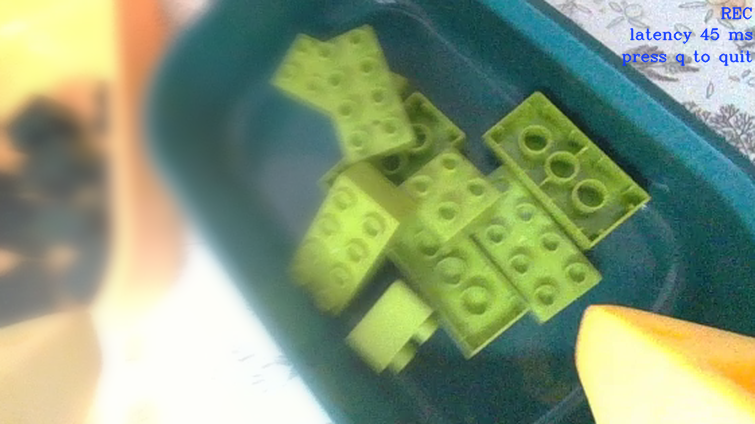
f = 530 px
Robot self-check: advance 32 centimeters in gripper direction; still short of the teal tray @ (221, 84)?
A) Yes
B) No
B) No
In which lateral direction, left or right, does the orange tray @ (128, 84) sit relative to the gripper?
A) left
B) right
A) left
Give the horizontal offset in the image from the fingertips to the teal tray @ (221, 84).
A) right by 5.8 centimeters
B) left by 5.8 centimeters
B) left by 5.8 centimeters
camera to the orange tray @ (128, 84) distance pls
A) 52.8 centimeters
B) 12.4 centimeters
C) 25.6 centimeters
C) 25.6 centimeters
